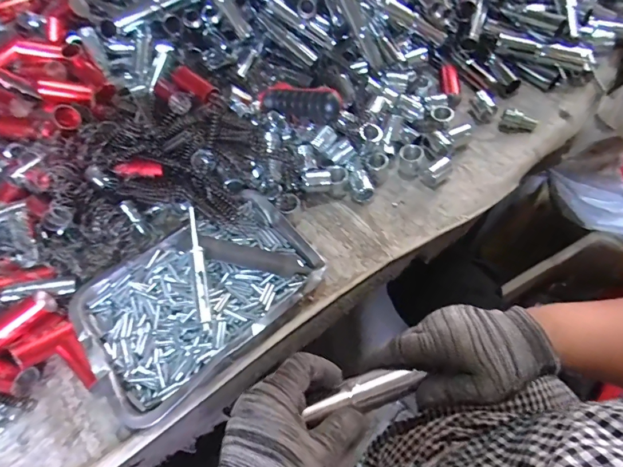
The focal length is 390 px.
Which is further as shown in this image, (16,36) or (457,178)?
(16,36)

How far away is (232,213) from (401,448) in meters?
0.35

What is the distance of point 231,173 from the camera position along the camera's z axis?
0.50 meters

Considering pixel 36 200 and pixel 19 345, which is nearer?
pixel 19 345

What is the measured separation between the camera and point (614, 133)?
0.58m

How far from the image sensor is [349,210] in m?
0.51

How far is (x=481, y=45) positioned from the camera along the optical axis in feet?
1.99

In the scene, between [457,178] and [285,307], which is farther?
[457,178]

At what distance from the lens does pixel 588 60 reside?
0.58m

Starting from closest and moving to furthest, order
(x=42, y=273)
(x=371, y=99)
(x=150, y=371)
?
(x=150, y=371), (x=42, y=273), (x=371, y=99)

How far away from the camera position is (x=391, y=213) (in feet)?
1.65

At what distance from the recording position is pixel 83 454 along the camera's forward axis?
0.38 meters

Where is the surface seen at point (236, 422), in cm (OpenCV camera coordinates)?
(-5.1, 12.8, 26.1)

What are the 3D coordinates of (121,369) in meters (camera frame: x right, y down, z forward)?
(-0.198, 0.141, 0.401)

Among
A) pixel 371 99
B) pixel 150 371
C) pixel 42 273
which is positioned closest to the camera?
pixel 150 371

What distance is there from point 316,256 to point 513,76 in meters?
0.45

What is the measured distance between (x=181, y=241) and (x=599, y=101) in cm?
63.3

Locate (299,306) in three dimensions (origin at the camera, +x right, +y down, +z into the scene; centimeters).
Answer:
(-1.4, 8.4, 44.4)

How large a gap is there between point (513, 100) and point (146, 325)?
0.61 meters

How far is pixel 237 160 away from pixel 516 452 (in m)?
0.41

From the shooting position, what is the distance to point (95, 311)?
0.44 m

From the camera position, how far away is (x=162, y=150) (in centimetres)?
49.0

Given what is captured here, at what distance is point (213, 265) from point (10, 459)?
0.28 meters
